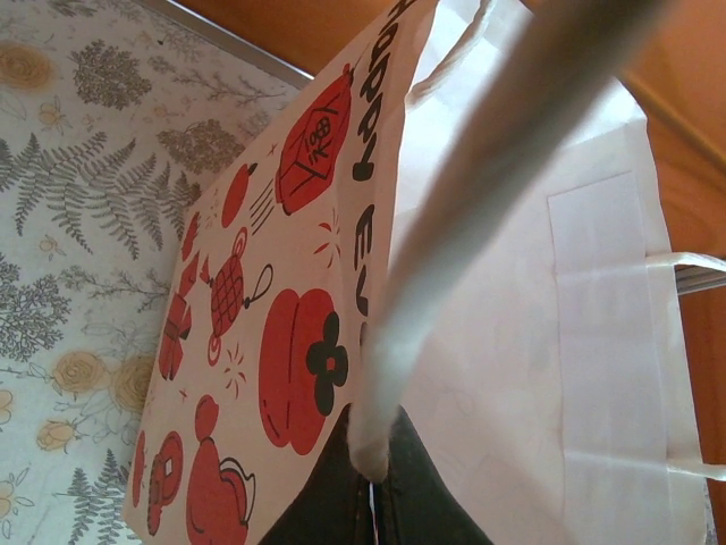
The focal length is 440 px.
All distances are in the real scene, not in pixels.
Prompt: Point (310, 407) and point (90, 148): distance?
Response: Approximately 320mm.

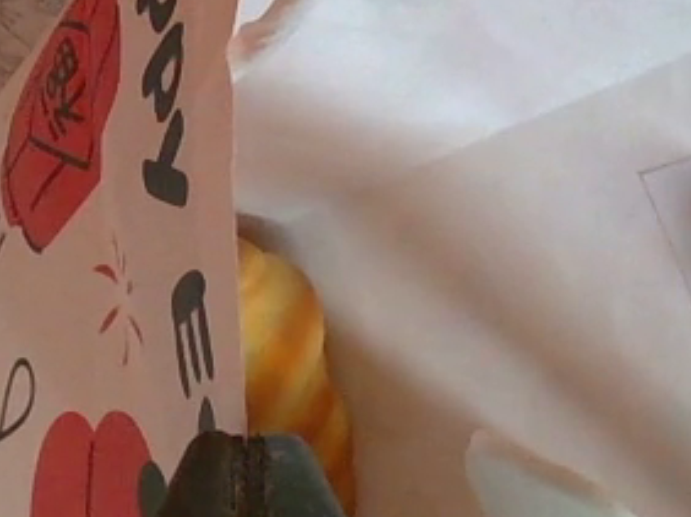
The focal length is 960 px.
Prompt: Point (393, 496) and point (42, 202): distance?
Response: Approximately 163mm.

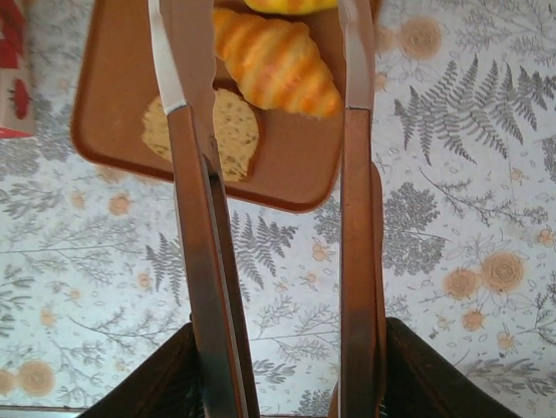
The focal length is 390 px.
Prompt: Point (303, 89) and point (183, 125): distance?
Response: Approximately 265mm.

